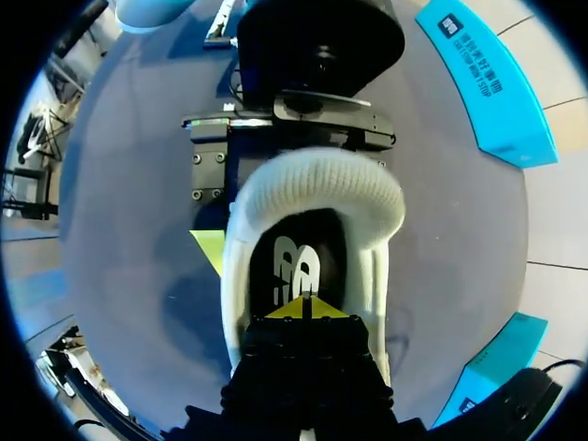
How much farther the point at (462, 306) is than the point at (290, 273) from the camera: 68 mm.
How much farther the point at (458, 236) is than the point at (171, 160) from the camera: 38 mm.
How much farther the point at (409, 374) is than the point at (178, 82) from the camera: 28 mm.
